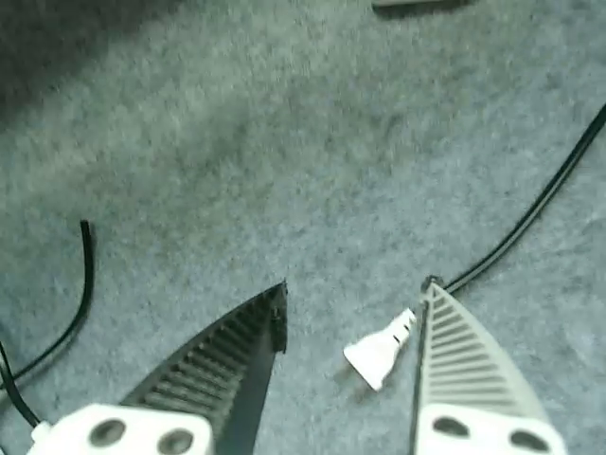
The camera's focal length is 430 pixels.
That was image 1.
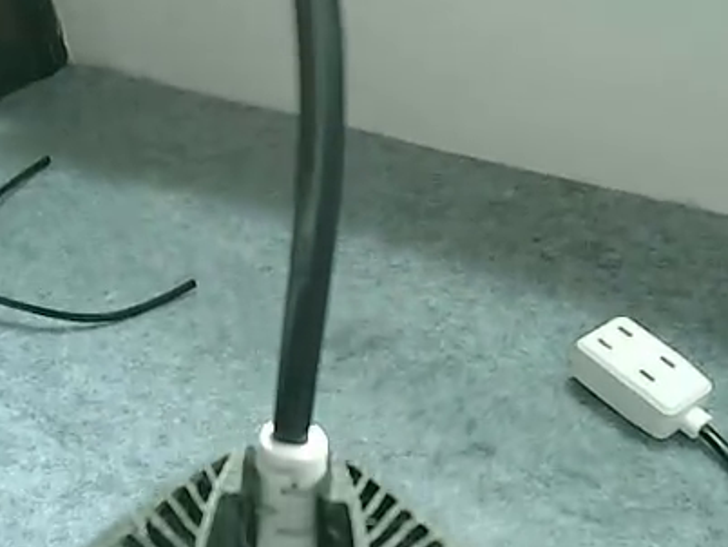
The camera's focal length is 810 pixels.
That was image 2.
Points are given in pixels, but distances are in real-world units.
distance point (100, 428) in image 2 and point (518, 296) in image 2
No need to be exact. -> 21 centimetres.
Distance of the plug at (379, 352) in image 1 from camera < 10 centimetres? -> No.
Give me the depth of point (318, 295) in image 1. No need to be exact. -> 22 centimetres.
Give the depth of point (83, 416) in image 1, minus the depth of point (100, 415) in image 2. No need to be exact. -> -28 centimetres.
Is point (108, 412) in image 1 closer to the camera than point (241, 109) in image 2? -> Yes.
